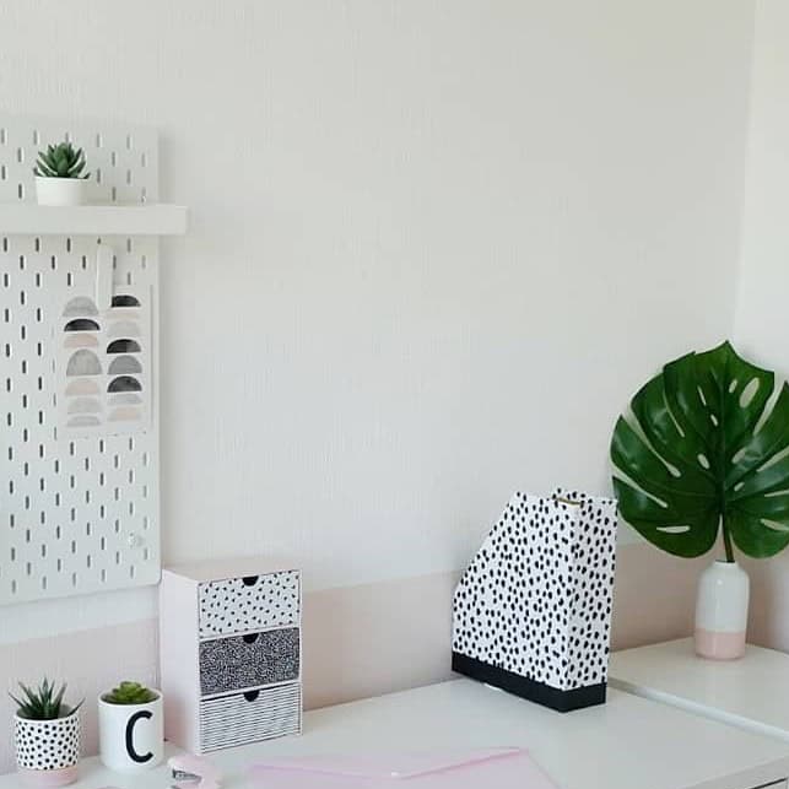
* **the dalmatian dot magazine holder depth from viewpoint:** 267 cm
